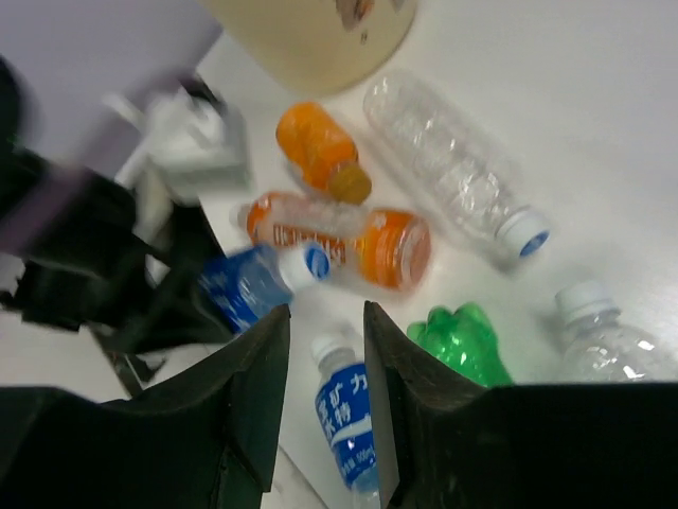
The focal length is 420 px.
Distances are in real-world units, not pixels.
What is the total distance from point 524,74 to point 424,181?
0.14m

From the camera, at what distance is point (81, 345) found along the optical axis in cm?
56.3

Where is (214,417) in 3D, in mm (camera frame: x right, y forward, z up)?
(-19, 63, -24)

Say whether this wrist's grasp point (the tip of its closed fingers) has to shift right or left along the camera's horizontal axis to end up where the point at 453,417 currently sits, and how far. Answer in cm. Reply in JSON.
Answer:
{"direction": "right", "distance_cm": 1.7}

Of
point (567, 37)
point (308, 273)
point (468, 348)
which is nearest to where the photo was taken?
point (308, 273)

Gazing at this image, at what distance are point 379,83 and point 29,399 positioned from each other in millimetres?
475

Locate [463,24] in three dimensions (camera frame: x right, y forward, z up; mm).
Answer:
(129, 438, 245)

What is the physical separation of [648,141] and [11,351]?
2.785 ft

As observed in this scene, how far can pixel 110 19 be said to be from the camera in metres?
0.59

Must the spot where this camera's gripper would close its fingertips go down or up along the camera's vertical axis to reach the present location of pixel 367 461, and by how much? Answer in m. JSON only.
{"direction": "down", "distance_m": 0.110}

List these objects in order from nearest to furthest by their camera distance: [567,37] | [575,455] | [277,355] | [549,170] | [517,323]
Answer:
[575,455] < [277,355] < [517,323] < [549,170] < [567,37]

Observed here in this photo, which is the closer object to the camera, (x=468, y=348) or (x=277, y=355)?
(x=277, y=355)

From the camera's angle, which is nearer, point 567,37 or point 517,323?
point 517,323

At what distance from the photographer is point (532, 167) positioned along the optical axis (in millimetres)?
345

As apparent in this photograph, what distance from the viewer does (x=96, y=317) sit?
248 mm

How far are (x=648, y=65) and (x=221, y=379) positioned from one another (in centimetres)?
40.6

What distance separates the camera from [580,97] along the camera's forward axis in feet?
1.14

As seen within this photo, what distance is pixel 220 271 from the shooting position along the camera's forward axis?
0.824 feet

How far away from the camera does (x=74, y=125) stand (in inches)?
24.98

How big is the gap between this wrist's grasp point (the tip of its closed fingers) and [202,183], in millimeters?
102

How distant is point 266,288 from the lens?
0.25m

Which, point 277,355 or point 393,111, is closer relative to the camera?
point 277,355

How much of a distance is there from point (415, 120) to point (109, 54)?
495mm

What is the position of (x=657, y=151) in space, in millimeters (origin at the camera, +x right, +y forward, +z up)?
(232, 304, 78)

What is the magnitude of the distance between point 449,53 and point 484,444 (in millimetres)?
470

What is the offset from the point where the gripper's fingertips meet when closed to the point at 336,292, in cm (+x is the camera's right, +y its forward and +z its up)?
(0.1, 24.6, -1.3)

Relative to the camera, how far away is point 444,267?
0.35 m
